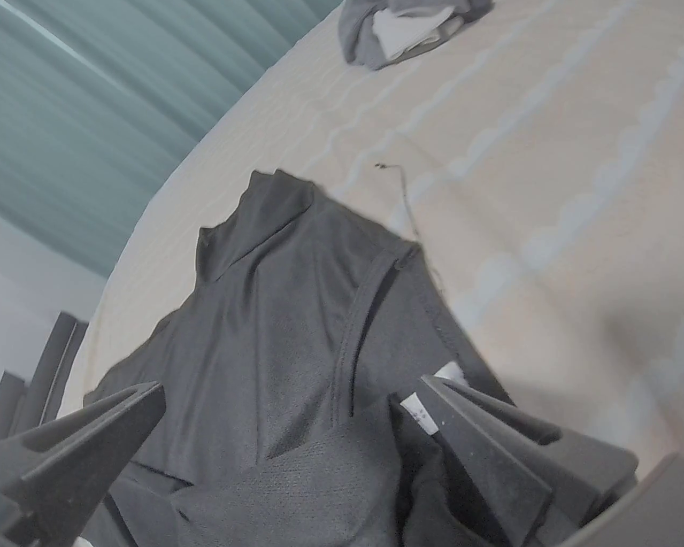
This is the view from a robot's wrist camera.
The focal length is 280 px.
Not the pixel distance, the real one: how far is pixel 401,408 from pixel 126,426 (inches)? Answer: About 4.1 inches
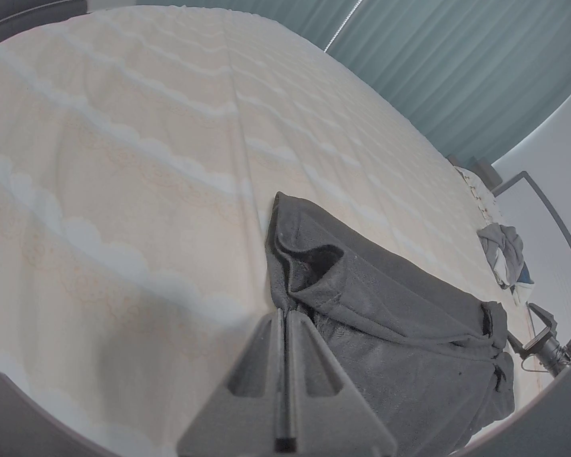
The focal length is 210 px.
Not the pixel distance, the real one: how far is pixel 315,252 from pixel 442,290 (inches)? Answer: About 8.2 inches
